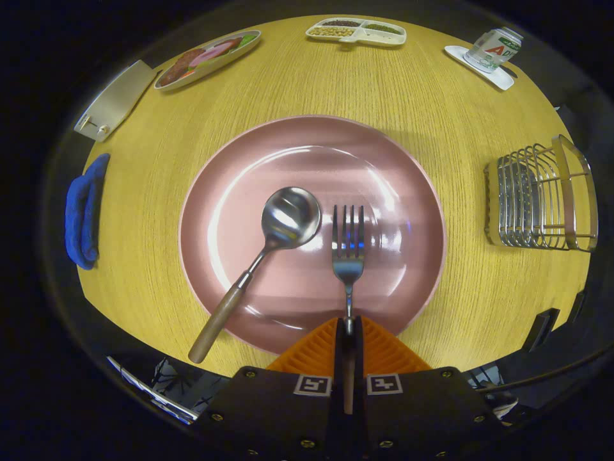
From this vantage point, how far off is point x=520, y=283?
It's 5.2 in away.

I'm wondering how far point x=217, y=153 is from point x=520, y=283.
roughly 13.8 in

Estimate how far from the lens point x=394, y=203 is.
I'd estimate 5.8 in.

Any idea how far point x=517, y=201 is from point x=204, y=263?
11.0 in

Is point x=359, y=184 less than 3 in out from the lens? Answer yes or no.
No

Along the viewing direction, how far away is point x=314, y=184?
6.2 in or so.

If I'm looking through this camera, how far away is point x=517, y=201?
Around 4.2 in.

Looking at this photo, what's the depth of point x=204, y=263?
6.3 in or so.

